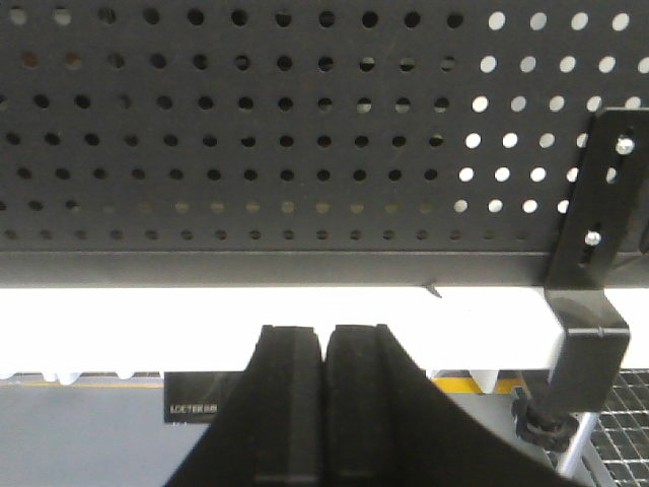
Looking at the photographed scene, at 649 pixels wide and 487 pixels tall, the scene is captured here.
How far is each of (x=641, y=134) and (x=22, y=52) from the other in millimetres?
252

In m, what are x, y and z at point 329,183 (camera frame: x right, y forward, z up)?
(0.002, 0.227, 0.019)

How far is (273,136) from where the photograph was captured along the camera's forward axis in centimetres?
21.6

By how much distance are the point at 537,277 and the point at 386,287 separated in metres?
0.076

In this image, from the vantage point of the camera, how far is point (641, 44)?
19.6 cm

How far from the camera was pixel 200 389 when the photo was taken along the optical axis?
23.8 centimetres

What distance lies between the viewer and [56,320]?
0.236m

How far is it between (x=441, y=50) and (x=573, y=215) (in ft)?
0.326

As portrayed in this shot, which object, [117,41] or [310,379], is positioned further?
[117,41]

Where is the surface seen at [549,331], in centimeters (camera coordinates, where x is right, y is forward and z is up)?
(10.5, 23.5, -5.0)

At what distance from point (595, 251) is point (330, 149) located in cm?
13.6

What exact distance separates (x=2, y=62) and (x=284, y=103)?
112mm

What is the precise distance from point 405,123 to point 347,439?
0.529 feet

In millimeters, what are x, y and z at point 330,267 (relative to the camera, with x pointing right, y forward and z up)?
(3, 250, -21)

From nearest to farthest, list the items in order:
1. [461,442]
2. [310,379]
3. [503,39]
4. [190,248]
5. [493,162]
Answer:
[461,442] < [310,379] < [503,39] < [493,162] < [190,248]

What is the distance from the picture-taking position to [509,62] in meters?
0.199

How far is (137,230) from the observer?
0.239 m

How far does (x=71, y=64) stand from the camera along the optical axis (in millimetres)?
201

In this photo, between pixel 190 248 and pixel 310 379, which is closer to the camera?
pixel 310 379

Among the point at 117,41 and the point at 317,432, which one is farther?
the point at 117,41

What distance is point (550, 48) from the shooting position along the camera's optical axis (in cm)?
19.7

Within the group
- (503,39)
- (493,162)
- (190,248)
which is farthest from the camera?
(190,248)

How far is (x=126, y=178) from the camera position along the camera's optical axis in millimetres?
225
